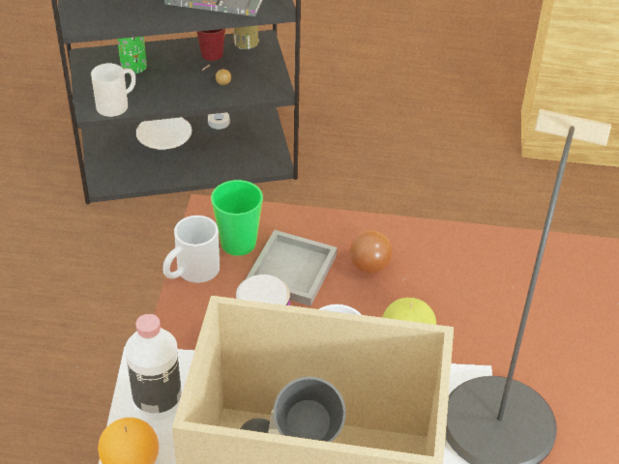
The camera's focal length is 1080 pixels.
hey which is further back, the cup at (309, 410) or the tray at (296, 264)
the tray
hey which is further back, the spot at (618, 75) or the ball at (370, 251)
the spot at (618, 75)
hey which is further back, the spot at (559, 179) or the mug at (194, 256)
the mug at (194, 256)
